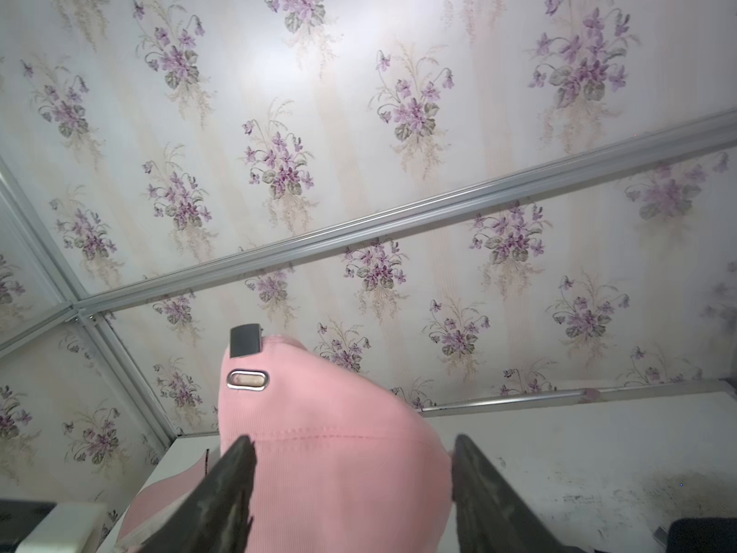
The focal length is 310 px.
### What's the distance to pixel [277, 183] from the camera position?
54 centimetres

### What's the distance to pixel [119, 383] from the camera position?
71 centimetres

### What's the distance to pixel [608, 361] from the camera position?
60 centimetres

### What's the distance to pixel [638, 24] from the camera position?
41 centimetres

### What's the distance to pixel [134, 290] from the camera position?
61 centimetres

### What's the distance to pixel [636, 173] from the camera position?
47 centimetres

